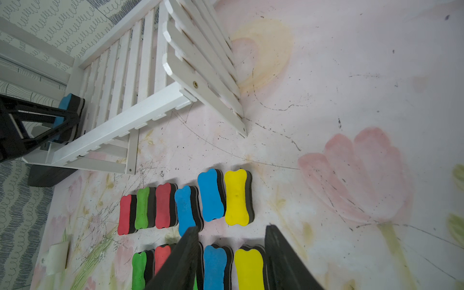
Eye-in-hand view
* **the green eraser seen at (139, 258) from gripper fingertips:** 290 millimetres
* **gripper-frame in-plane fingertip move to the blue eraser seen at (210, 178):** Left by 33 millimetres, down by 78 millimetres
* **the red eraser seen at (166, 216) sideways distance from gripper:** Left by 111 millimetres
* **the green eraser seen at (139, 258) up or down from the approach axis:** Down
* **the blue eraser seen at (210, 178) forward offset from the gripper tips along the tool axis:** 146 millimetres
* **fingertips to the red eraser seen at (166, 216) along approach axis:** 136 millimetres
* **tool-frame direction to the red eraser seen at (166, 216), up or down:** Down
